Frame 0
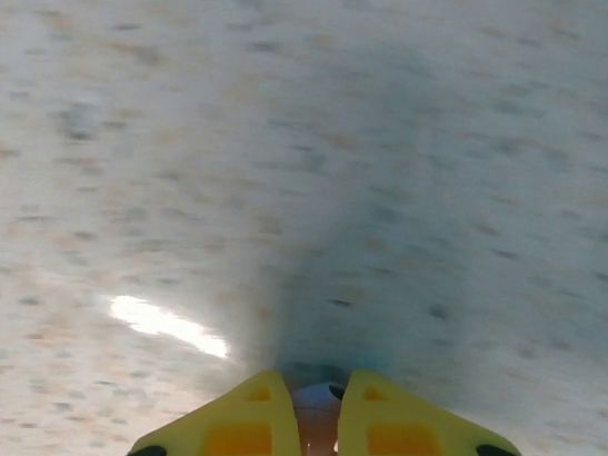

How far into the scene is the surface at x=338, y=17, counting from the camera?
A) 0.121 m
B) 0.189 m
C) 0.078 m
C
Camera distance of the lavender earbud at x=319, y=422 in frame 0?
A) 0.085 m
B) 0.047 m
A
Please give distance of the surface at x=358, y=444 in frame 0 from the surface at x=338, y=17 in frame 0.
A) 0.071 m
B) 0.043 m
A
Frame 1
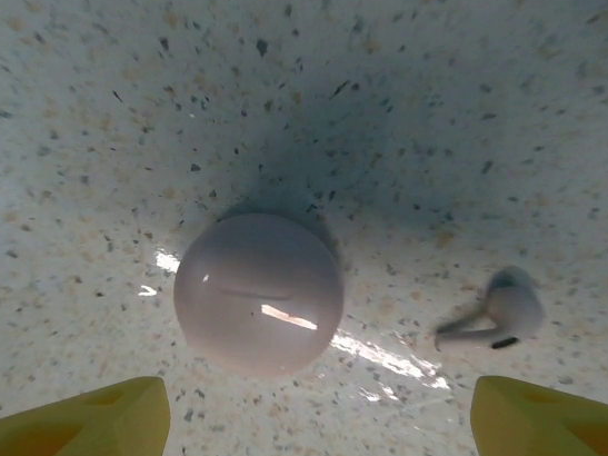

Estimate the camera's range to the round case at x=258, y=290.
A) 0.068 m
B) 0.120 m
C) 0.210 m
B
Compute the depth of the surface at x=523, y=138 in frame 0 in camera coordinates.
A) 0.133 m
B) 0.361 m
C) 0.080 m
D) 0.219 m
C
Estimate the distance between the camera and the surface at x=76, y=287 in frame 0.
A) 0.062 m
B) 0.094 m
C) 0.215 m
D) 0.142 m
B
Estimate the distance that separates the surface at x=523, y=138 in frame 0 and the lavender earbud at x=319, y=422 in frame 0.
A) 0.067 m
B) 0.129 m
A
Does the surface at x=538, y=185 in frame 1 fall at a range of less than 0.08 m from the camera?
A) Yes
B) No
B
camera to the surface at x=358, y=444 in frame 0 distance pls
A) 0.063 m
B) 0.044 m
A
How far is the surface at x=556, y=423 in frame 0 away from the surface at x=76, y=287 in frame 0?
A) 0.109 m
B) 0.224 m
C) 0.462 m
A
